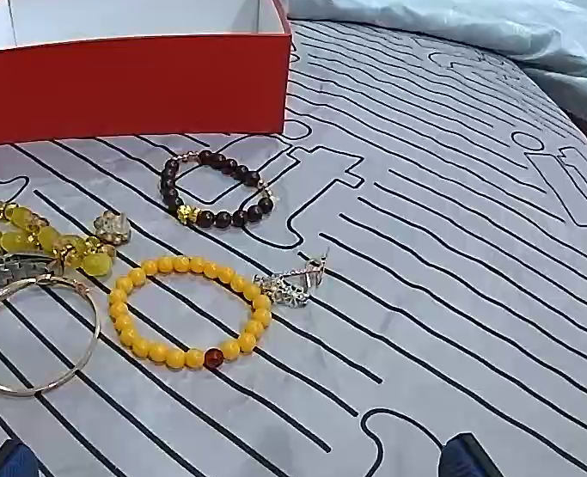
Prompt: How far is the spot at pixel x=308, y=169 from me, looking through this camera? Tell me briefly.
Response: The z-distance from the camera to the spot at pixel x=308, y=169 is 0.30 meters.

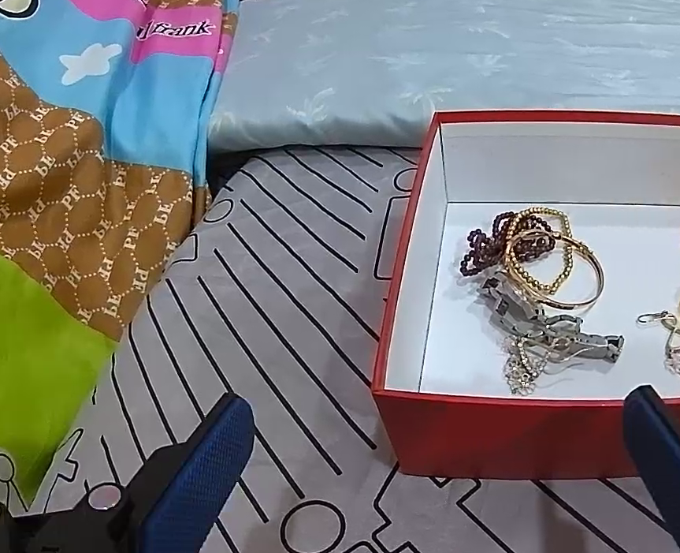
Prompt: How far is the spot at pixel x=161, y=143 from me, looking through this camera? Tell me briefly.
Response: The z-distance from the camera to the spot at pixel x=161, y=143 is 0.37 meters.

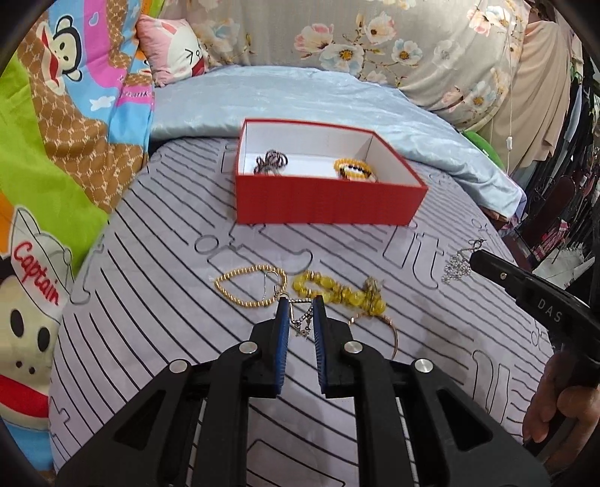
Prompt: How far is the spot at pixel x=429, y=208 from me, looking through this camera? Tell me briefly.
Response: The z-distance from the camera to the spot at pixel x=429, y=208 is 0.33 meters.

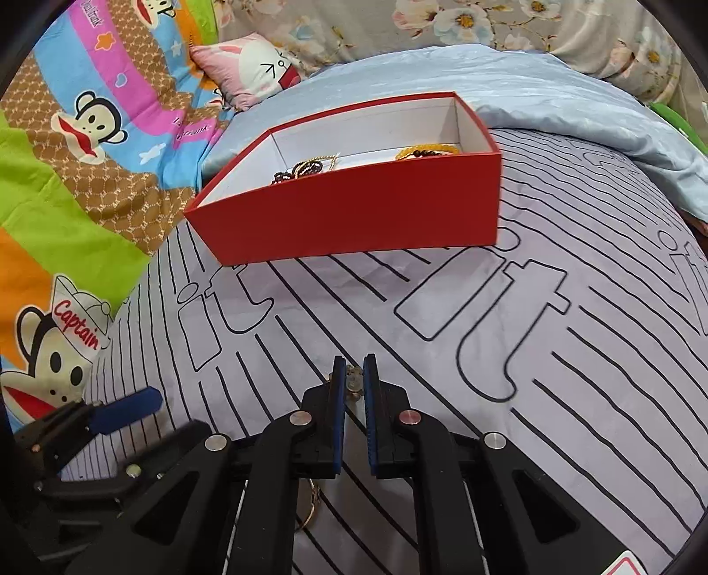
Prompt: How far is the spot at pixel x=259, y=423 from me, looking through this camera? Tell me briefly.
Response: The z-distance from the camera to the spot at pixel x=259, y=423 is 0.13 meters.

